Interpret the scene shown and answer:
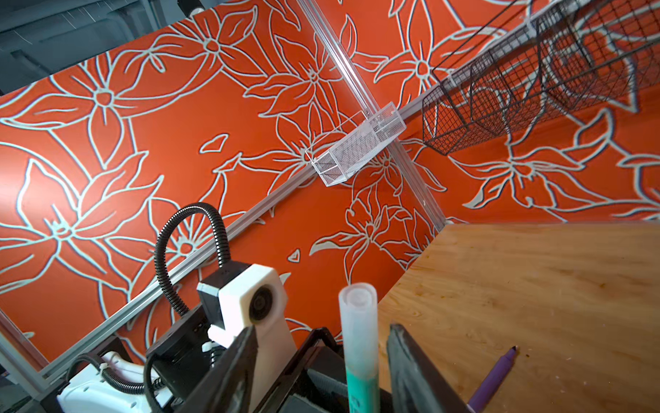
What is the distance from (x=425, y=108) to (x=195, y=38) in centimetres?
66.2

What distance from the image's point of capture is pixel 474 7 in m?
0.472

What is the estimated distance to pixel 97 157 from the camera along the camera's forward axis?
1.798 feet

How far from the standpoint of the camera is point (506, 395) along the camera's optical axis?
375mm

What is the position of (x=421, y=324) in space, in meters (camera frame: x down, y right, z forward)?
(0.255, 0.210, 0.578)

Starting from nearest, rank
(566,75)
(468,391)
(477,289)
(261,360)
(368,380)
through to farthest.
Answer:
(368,380) → (261,360) → (468,391) → (566,75) → (477,289)

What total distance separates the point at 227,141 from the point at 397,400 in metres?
0.691

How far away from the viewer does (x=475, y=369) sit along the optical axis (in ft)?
1.408

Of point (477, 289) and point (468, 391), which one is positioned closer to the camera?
point (468, 391)

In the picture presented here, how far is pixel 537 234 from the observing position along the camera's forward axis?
0.583 metres

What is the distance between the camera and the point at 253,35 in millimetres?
707

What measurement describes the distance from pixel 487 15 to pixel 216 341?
0.645m

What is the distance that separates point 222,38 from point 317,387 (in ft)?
2.681

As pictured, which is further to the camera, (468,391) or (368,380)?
(468,391)

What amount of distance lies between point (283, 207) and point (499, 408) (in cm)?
57.7

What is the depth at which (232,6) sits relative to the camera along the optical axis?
0.689m

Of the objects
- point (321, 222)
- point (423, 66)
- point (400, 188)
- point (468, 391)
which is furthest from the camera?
point (400, 188)

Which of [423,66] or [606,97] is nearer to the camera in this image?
[606,97]

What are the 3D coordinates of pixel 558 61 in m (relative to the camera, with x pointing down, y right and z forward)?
(-0.240, 0.402, 0.432)

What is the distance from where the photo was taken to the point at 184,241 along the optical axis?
0.606 meters

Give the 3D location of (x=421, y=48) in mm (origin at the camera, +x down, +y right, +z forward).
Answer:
(-367, 225, 594)

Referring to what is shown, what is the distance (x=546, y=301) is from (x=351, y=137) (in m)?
0.505

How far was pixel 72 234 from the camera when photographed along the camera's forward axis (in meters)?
0.524
